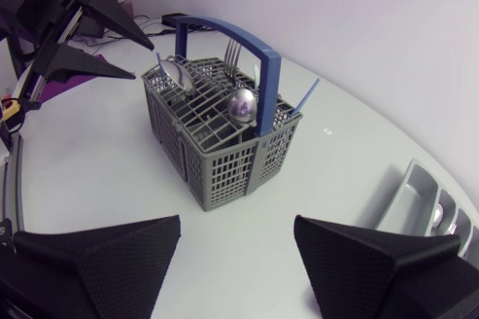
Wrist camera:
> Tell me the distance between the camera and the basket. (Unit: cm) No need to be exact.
22 cm
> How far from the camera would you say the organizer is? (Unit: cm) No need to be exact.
31 cm
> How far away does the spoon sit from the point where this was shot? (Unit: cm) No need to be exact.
20 cm
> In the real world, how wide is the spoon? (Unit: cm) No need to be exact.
3 cm
